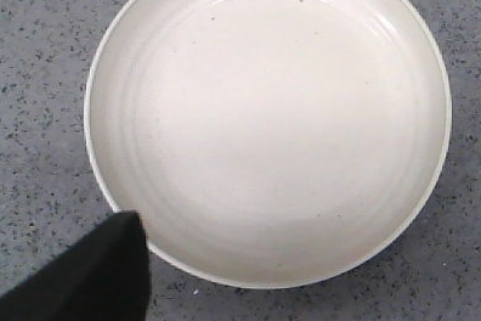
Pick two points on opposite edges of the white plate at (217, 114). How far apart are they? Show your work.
Physical span ≈ 19.5 cm
Endpoints: (85, 114), (450, 114)
Apparent span = 450 − 85 = 365 px
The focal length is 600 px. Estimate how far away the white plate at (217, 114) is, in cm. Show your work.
Depth = focal length × physical span ÷ apparent span = 600 × 19.5 ÷ 365 = 32.1 cm
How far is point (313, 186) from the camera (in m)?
0.335
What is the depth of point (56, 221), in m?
0.326
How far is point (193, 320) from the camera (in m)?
0.314
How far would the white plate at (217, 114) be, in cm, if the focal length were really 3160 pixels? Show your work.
Depth = focal length × physical span ÷ apparent span = 3160 × 19.5 ÷ 365 = 168.8 cm
